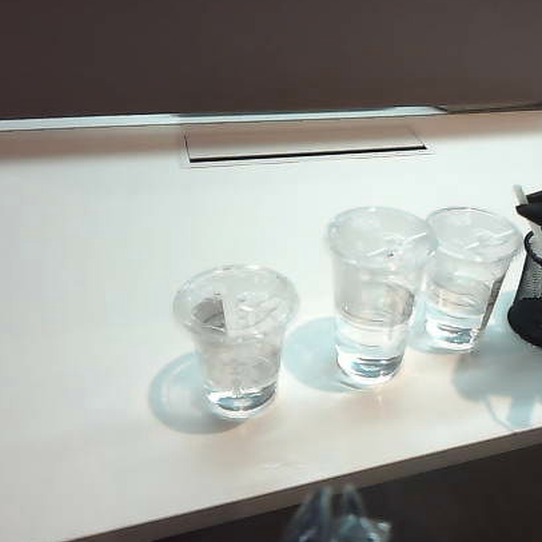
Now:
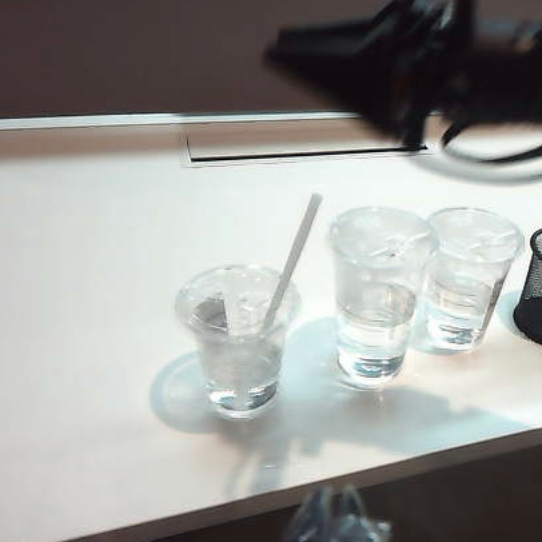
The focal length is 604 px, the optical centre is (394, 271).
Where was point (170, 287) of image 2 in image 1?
[169, 288]
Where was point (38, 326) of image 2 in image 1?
[37, 327]
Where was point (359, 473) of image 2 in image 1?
[359, 472]
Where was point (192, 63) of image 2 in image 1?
[191, 64]
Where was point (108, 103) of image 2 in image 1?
[107, 104]
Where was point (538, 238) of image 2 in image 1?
[531, 239]
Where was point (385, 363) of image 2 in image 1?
[383, 363]
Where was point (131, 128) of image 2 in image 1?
[130, 129]
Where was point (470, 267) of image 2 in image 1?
[469, 267]
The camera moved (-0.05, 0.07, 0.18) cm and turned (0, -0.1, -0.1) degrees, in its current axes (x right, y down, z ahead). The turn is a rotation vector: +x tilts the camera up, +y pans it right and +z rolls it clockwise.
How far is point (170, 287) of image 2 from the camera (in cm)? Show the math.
In image 1: (169, 288)
Lens distortion: small
Without the rotation = (169, 288) rotated by (0, 0.1, 0.1) degrees = (170, 288)
Shift in y = 288 - 287 = 1 px, too small to triangulate
Depth by eye ≈ 65.4 cm
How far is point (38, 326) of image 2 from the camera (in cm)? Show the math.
In image 1: (37, 327)
Lens distortion: small
Without the rotation = (37, 327) rotated by (0, 0.1, 0.1) degrees = (38, 326)
Shift in x = 38 - 38 = 0 px, too small to triangulate
Depth by eye ≈ 58.7 cm
